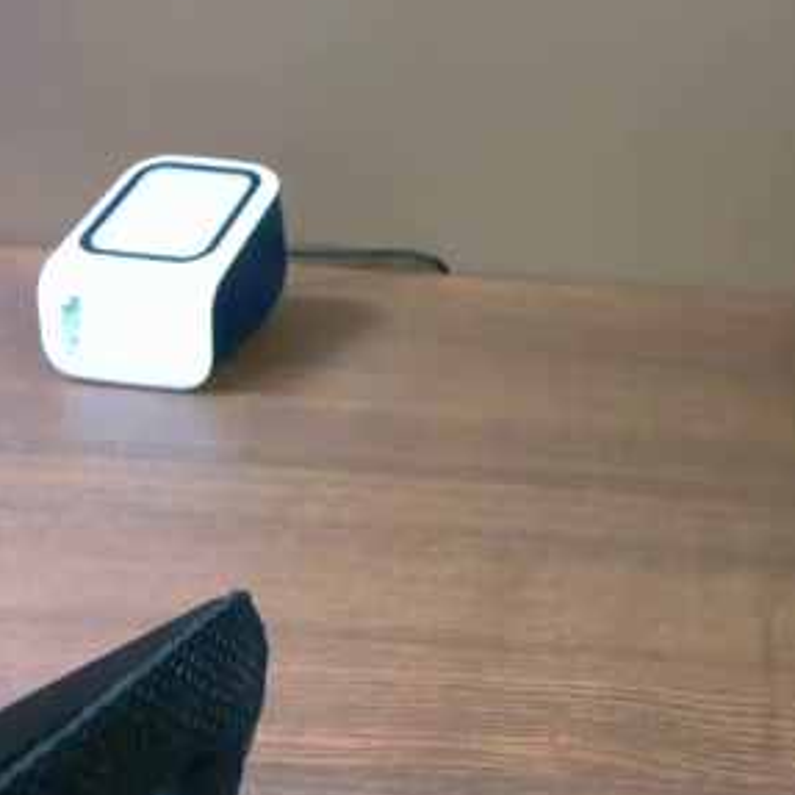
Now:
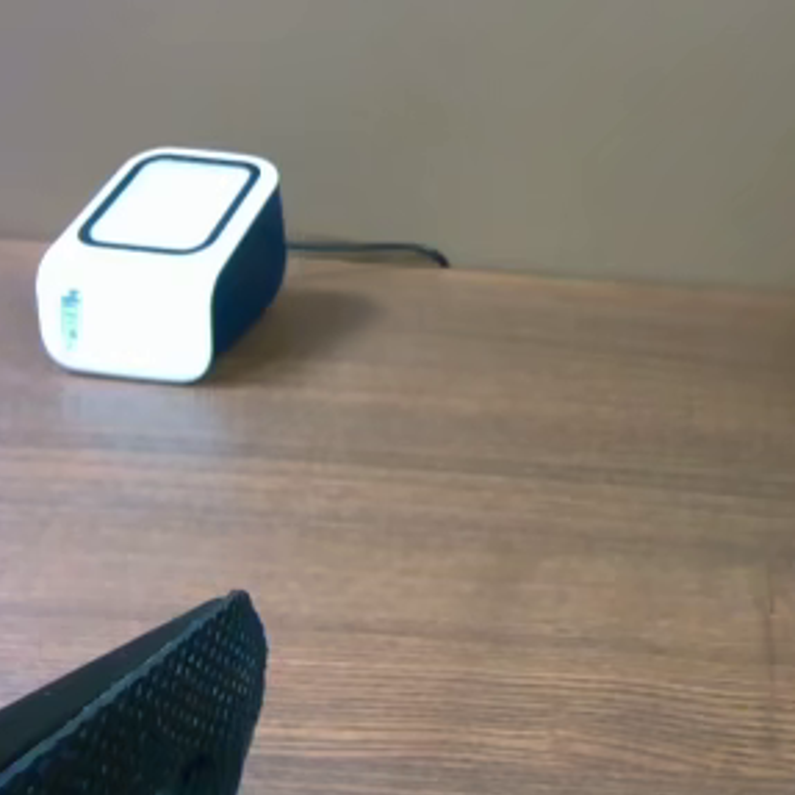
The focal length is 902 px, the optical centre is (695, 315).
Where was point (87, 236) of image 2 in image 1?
[88, 244]
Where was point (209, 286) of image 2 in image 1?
[209, 294]
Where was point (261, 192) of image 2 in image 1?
[262, 200]
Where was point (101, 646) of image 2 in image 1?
[101, 654]
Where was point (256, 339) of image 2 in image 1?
[255, 346]
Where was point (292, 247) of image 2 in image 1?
[293, 255]
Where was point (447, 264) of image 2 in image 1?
[446, 271]
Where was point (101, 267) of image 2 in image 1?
[102, 274]
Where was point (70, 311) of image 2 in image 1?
[71, 319]
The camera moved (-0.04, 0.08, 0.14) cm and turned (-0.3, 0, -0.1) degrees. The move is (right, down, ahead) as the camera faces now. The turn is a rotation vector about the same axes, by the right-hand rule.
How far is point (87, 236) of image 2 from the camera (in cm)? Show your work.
Match in image 1: (88, 244)
Lens distortion: small
With the camera's turn undone = (88, 244) rotated by (0.3, 0, 0.1) degrees = (88, 238)
Disparity in y = 238 - 236 = 2 px, too small to triangulate
Depth by eye: about 45.8 cm
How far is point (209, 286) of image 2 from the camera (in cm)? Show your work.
Match in image 1: (209, 294)
Lens distortion: small
With the camera's turn undone = (209, 294) rotated by (0.3, 0, 0.1) degrees = (209, 288)
Disparity in y = 288 - 286 = 2 px, too small to triangulate
Depth by eye: about 44.6 cm
